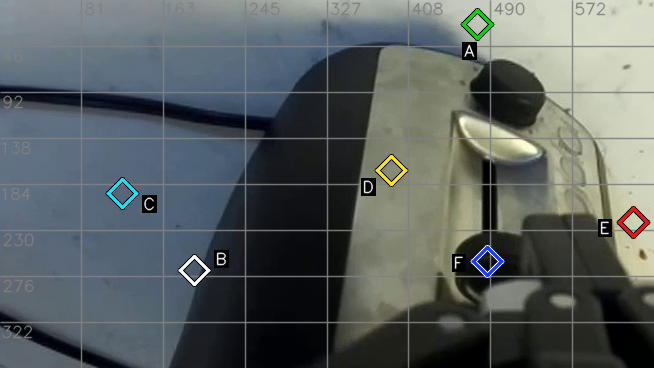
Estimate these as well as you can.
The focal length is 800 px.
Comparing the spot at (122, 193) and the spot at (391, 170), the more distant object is the spot at (122, 193).
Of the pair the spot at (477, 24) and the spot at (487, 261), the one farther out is the spot at (477, 24).
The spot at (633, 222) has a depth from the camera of 0.384 meters.
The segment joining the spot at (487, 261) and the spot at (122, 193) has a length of 0.247 meters.
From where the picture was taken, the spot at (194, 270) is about 0.450 meters away.
